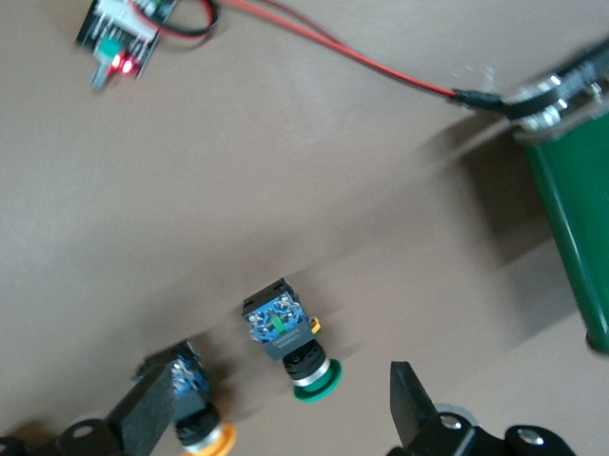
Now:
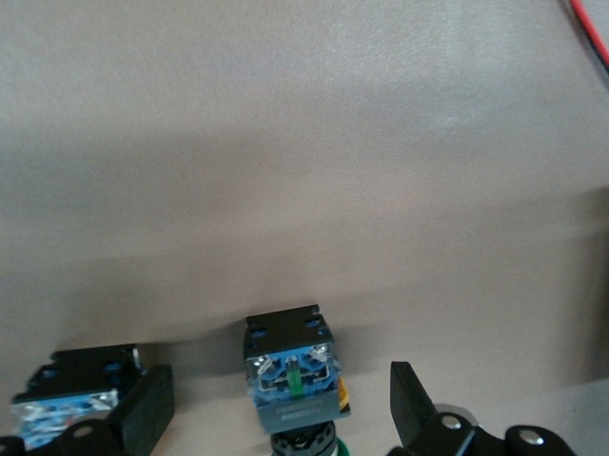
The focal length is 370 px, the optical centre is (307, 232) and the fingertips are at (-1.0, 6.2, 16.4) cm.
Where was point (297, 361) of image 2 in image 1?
[273, 310]
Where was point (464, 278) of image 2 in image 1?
[372, 228]
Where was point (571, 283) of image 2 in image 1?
[452, 203]
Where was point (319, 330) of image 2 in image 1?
[281, 288]
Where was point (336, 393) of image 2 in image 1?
[305, 322]
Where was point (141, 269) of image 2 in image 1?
[174, 291]
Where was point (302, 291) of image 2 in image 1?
[269, 272]
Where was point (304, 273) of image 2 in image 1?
[265, 260]
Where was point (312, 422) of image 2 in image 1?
[299, 344]
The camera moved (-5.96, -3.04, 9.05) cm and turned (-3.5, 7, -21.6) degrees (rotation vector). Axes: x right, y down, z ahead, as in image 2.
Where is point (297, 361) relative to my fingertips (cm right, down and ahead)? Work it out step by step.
Match in image 1: (273, 310)
Lens distortion: small
Without the rotation = (273, 310) rotated by (3.5, -7, 21.6) degrees = (206, 262)
Shift in y = 262 - 361 = -99 px
Pixels from centre = 262 - 232 = 30 px
Depth = (focal length * move down - pixels from centre * move ahead) / shift = (370 * (-3.04) - 30 * 9.05) / (-99) = (-1124.8 - 271.5) / (-99) = -1396.3 / (-99) = 14.1 cm
Right of the camera = (x - centre x) * depth / focal length = (297 - 307) * 14.1 / 370 = -0.4 cm
Down from the camera = (y - centre y) * depth / focal length = (361 - 232) * 14.1 / 370 = 4.9 cm
From the fingertips = (right, down, depth) - fingertips = (-0.4, 4.9, 14.1) - (-1.0, 6.2, 16.4) = (0.6, -1.3, -2.3) cm
Between the fingers? maybe
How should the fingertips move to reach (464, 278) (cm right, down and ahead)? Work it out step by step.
Match in image 1: (372, 228)
Lens distortion: small
Without the rotation = (372, 228) rotated by (3.5, -7, 21.6) degrees = (328, 222)
Shift in x = 328 - 464 = -136 px
Pixels from centre = 328 - 307 = 21 px
Depth = (focal length * move right - pixels from centre * move ahead) / shift = (370 * (-5.96) - 21 * 9.05) / (-136) = (-2205.2 - 190.05) / (-136) = -2395.25 / (-136) = 17.6 cm
Right of the camera = (x - centre x) * depth / focal length = (464 - 307) * 17.6 / 370 = 7.5 cm
Down from the camera = (y - centre y) * depth / focal length = (278 - 232) * 17.6 / 370 = 2.2 cm
From the fingertips = (right, down, depth) - fingertips = (7.5, 2.2, 17.6) - (-1.0, 6.2, 16.4) = (8.5, -4.0, 1.2) cm
Between the fingers? no
